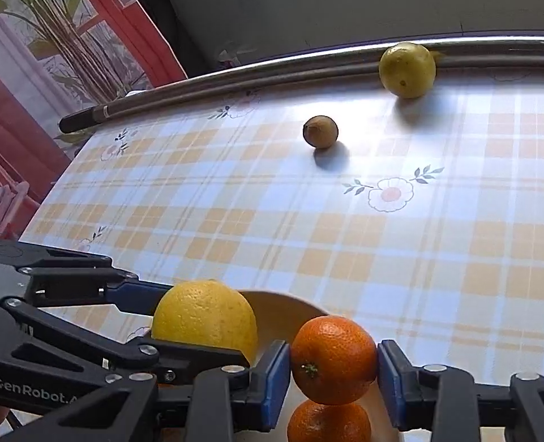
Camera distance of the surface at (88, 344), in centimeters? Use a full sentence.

In this image, the depth of the surface at (88, 344) is roughly 14.8 cm.

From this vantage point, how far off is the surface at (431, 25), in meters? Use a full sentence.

Seen from the camera, the surface at (431, 25) lies at a depth of 1.240 m.

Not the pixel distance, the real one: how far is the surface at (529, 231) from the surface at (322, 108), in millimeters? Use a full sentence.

The distance of the surface at (529, 231) from the surface at (322, 108) is about 221 mm.

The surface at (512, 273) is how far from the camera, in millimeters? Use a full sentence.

The distance from the camera to the surface at (512, 273) is 197 mm.

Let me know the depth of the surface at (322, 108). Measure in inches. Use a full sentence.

Looking through the camera, the surface at (322, 108) is about 14.7 in away.

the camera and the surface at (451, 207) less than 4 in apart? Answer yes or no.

no

